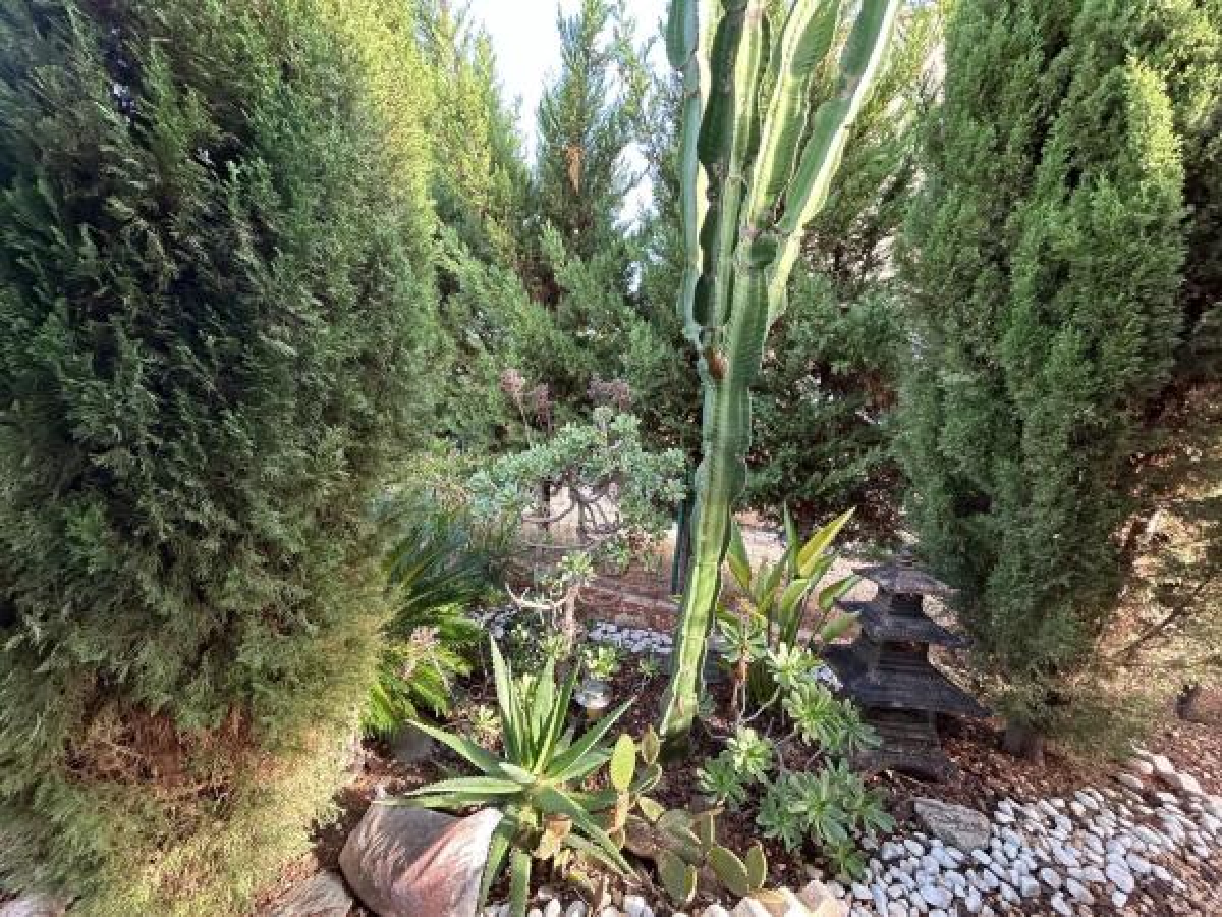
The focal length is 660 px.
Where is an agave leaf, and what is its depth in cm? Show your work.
Position in the image: (508, 706)
Edges: (493, 640), (518, 761)
Size in the image = sqrt((518 - 493)^2 + (761 - 640)^2) = 124 px
True size: about 35.5 cm
Distance = focal length * true size / size in the image = 660 * 35.5 / 124 = 189.0 cm
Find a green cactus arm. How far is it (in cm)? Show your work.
Position in the image: (717, 496)
Edges: (673, 748), (758, 267)
Size in the image = sqrt((758 - 673)^2 + (748 - 267)^2) = 488 px
True size: about 139.2 cm
Distance = focal length * true size / size in the image = 660 * 139.2 / 488 = 188.3 cm
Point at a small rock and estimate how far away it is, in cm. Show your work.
Position in the image: (954, 824)
Edges: (913, 805), (986, 838)
Size in the image = sqrt((986 - 913)^2 + (838 - 805)^2) = 80 px
True size: about 23.9 cm
Distance = focal length * true size / size in the image = 660 * 23.9 / 80 = 197.2 cm
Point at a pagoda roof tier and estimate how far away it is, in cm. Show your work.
Position in the image: (901, 687)
Edges: (823, 659), (986, 710)
Size in the image = sqrt((986 - 823)^2 + (710 - 659)^2) = 171 px
True size: about 55.1 cm
Distance = focal length * true size / size in the image = 660 * 55.1 / 171 = 212.7 cm
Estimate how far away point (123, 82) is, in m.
1.550
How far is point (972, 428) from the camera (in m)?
2.347
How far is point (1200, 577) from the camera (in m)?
2.088
